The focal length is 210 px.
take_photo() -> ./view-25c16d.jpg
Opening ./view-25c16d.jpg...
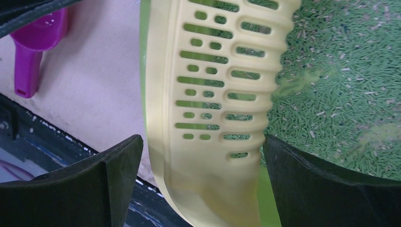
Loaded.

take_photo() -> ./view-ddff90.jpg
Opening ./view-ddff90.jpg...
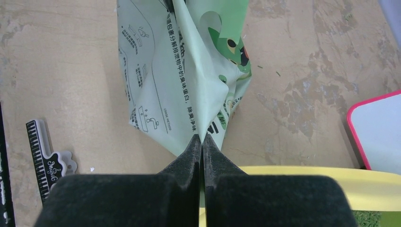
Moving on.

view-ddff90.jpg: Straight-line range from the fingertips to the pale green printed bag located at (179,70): 0.056 meters.
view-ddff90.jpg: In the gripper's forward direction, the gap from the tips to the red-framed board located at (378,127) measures 0.098 meters.
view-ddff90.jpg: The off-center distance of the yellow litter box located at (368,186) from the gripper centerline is 0.176 meters to the right.
